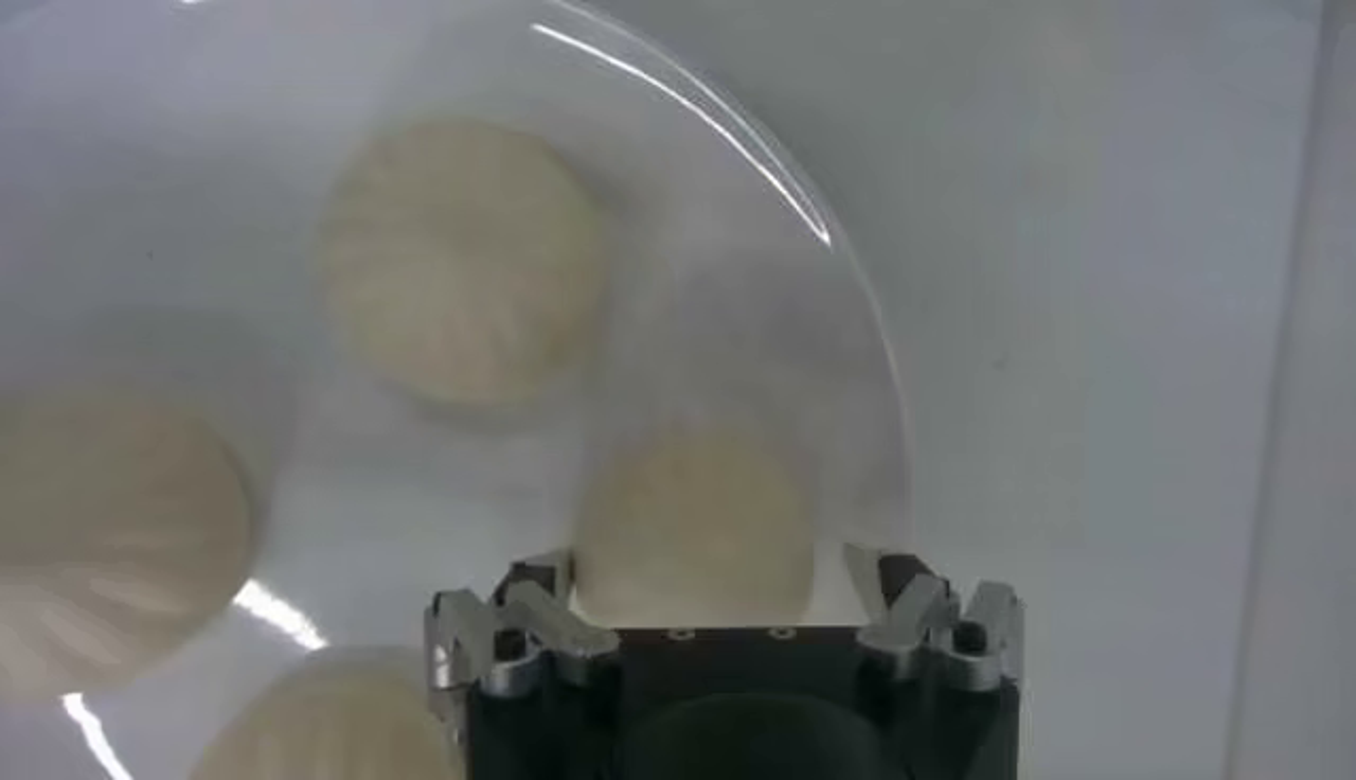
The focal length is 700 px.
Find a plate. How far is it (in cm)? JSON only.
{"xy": [191, 115], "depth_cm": 18.9}
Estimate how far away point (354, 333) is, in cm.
20.5
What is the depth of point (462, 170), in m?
0.205
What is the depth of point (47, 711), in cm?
19.4
